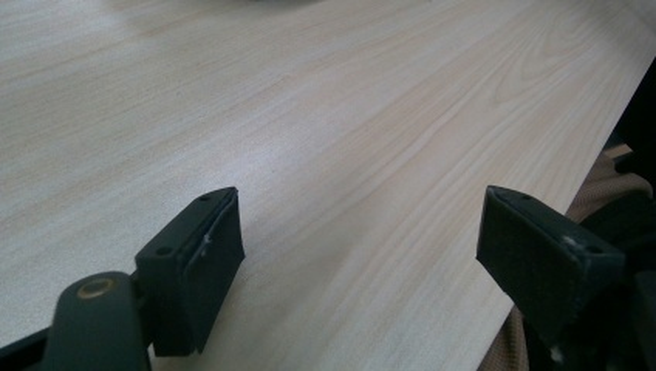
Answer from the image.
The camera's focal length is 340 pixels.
Ranking the spot at (x=585, y=223) and the spot at (x=157, y=40) by depth, the farther comes out as the spot at (x=585, y=223).
The spot at (x=562, y=203) appears at a camera distance of 19.0 centimetres.
The spot at (x=160, y=159) lies at roughly 12.3 centimetres from the camera.
Looking at the spot at (x=84, y=146) and the spot at (x=361, y=108), the camera sits closer to the spot at (x=84, y=146).
